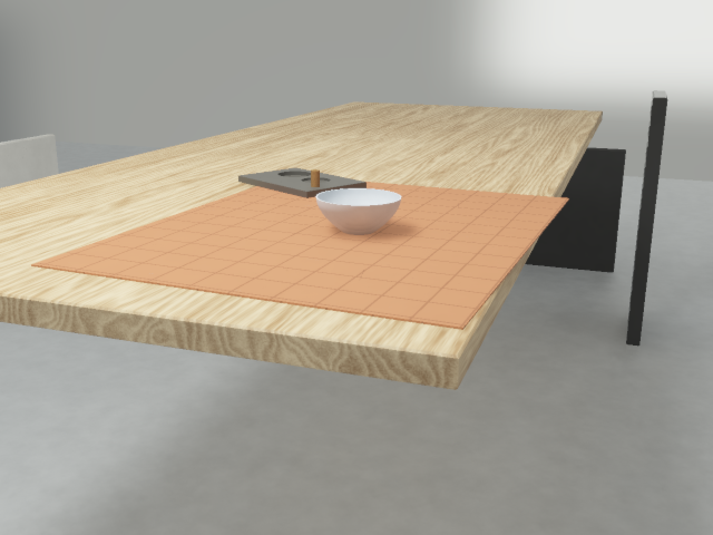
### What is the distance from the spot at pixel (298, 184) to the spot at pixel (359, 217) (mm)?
around 297 mm

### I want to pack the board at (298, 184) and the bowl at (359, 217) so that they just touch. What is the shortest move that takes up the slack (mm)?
around 154 mm

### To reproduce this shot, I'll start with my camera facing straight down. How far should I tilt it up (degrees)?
around 73°

